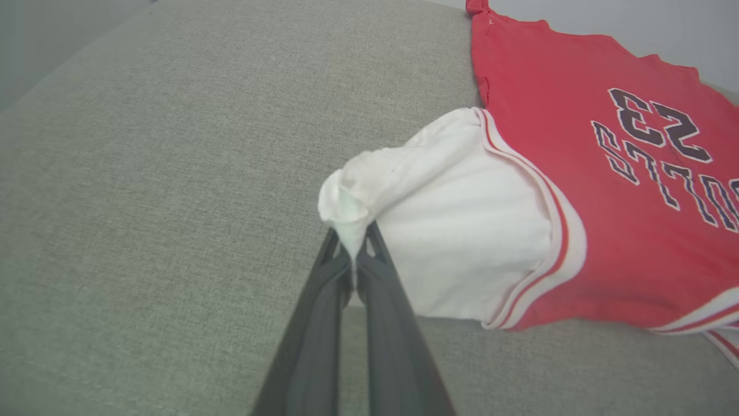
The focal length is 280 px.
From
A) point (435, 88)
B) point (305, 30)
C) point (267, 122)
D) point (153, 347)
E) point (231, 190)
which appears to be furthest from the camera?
point (305, 30)

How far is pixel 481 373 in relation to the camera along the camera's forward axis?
0.14 metres

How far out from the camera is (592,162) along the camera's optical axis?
0.21 meters

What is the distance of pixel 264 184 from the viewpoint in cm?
18.0

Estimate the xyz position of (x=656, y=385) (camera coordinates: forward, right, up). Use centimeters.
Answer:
(14.6, 16.3, -10.5)

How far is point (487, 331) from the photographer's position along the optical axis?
0.499 ft

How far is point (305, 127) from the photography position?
207mm

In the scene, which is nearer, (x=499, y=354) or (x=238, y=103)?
(x=499, y=354)

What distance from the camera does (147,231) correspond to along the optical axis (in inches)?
6.29

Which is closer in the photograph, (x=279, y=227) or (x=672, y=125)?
(x=279, y=227)

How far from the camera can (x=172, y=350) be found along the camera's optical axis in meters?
0.13

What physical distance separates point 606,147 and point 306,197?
244 mm

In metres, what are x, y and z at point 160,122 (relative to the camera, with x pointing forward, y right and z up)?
(0.200, -0.149, 0.055)

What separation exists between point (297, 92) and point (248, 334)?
177mm

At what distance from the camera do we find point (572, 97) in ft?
0.87

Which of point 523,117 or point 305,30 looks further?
point 305,30

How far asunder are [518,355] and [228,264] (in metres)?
0.17

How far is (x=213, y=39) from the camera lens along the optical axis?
0.27 metres

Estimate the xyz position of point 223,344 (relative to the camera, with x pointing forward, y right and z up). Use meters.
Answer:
(0.136, -0.070, -0.071)

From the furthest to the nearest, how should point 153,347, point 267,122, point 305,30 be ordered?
point 305,30 → point 267,122 → point 153,347

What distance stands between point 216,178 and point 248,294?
7.8 centimetres

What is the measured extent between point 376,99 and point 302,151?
0.08m

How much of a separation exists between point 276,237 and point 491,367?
0.446 ft
